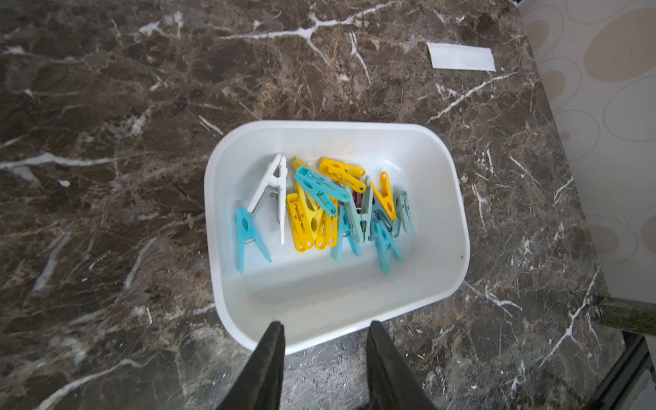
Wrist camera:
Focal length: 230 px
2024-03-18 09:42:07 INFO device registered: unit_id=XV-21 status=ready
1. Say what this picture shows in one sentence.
It shows a view from above of colourful clothespins in a white plastic container, with a black gripper at the bottom edge.
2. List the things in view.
White tub, clothespins, white strip, marbled surface, gripper fingers
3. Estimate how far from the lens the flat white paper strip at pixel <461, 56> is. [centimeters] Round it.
38
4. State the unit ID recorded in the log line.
The unit ID is XV-21.
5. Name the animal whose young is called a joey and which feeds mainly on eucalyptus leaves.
The koala
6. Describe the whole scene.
A white plastic tub holding a pile of yellow, blue, grey-green and white clothespins sits on a dark brown marbled surface with pale veins. A small white strip lies near the top right, beside a pale surface patterned with rounded shapes. Two black gripper fingers reach in from the bottom edge.
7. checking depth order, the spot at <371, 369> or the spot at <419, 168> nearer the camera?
spot at <371, 369>
